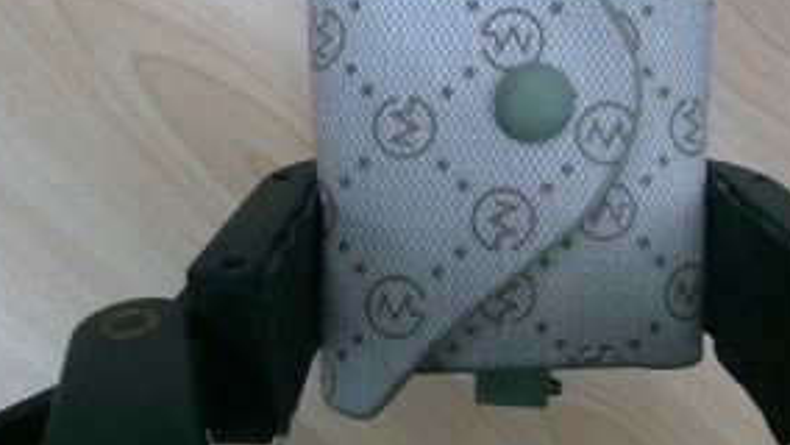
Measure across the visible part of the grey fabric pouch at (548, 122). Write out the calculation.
Physical size: about 5.5 cm
Edges: (318, 122), (705, 122)
Size in the image = 705 - 318 = 387 px
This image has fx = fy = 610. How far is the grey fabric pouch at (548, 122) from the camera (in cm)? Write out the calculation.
Depth = focal length * physical size / size in the image = 610 * 5.5 / 387 = 8.7 cm
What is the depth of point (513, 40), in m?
0.081
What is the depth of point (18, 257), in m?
0.158
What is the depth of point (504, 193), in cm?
8.3
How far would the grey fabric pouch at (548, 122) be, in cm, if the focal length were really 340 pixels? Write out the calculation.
Depth = focal length * physical size / size in the image = 340 * 5.5 / 387 = 4.8 cm
